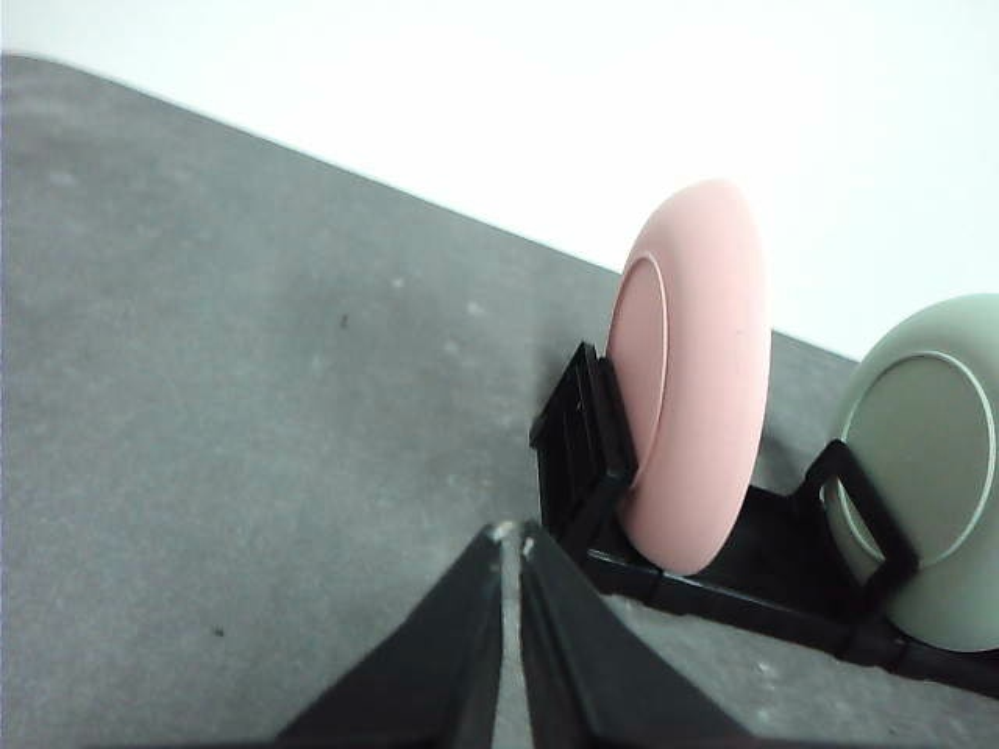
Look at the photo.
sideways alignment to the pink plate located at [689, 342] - right: 0.07m
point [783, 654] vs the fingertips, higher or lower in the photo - lower
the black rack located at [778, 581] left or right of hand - right
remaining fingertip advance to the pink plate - 0.17m
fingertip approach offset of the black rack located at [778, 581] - 0.26m
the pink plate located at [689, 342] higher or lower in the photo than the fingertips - higher
